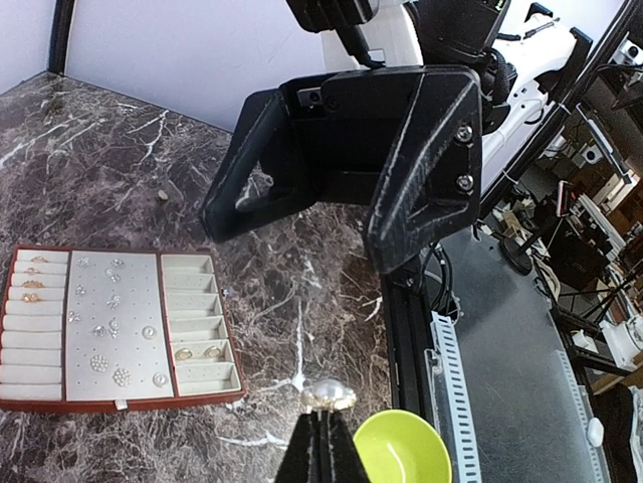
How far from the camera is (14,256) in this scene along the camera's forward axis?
0.240m

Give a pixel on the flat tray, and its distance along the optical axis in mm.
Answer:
(121, 403), 211 mm

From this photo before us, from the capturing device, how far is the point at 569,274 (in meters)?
2.652

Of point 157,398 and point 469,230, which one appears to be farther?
point 469,230

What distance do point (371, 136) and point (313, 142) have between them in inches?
1.26

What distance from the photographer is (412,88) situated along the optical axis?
127mm

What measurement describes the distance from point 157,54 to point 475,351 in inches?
30.13

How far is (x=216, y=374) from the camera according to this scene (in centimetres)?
27.0

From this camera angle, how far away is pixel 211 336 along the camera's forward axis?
0.969 ft

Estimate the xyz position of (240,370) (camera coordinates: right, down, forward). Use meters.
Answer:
(-0.063, 0.110, 0.280)

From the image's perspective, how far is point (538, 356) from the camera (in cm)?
52.9

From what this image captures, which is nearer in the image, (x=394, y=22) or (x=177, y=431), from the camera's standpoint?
(x=394, y=22)

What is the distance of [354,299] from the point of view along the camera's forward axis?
43.6 centimetres

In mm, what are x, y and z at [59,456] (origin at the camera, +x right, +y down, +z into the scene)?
(-192, 161, 177)

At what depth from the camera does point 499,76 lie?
0.224 m

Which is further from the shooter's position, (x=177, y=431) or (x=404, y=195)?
(x=177, y=431)

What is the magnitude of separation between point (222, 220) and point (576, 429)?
686 millimetres

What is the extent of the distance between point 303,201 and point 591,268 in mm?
3692
